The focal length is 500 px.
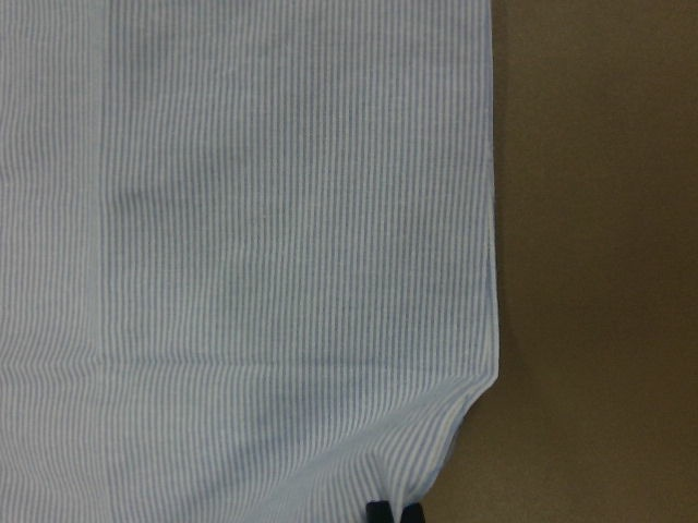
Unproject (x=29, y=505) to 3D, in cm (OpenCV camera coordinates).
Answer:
(-13.5, 10.3, 21.1)

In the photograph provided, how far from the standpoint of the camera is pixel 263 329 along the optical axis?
0.666ft

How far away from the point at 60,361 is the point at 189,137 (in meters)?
0.106

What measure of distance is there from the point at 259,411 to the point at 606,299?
0.144 metres

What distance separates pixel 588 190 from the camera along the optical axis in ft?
0.639

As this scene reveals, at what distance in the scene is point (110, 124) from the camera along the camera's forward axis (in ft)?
0.671

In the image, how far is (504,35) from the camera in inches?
7.70

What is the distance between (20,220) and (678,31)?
0.893 ft

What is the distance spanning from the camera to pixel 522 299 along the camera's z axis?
197 millimetres

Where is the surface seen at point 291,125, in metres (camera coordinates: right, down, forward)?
(-0.023, -0.053, 0.201)

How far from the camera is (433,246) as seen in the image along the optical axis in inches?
7.80

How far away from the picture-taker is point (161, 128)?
0.203m

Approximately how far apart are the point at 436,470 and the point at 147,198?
149mm

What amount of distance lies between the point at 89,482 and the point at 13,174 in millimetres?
131

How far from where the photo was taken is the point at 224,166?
20.3cm

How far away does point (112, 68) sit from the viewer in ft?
0.668

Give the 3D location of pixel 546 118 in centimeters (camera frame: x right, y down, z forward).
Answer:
(7.6, -5.5, 19.5)

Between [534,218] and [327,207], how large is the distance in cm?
8.1
